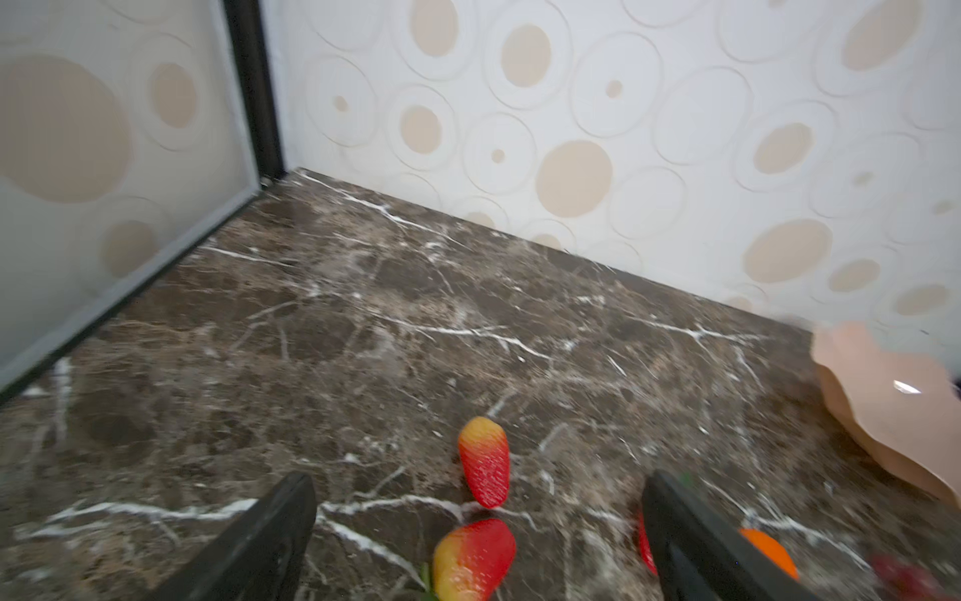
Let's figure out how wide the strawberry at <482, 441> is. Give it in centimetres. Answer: 3.5 cm
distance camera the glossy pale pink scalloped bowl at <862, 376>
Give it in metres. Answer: 0.473 m
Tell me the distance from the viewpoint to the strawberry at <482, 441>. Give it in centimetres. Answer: 26.0 cm
